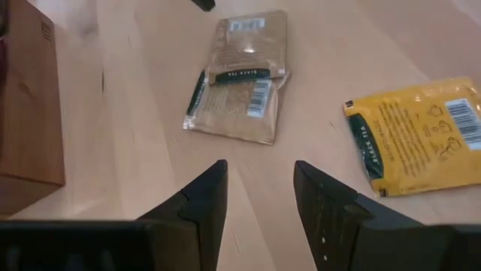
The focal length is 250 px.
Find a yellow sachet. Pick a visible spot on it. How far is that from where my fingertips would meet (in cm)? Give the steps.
Where the fingertips would meet: pixel (263, 176), depth: about 10.9 cm
Yellow sachet: pixel (419, 135), depth: about 14.3 cm
Forward = object depth - fingertip depth = 14.3 - 10.9 = 3.4 cm
Right of the fingertips: about 9.6 cm
Down from the fingertips: about -1.8 cm
Total distance = sqrt(forward^2 + right^2 + down^2) = sqrt(3.4^2 + 9.6^2 + (-1.8)^2) = 10.3 cm
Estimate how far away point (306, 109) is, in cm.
17.5
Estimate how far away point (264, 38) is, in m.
0.209
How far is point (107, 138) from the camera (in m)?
0.218
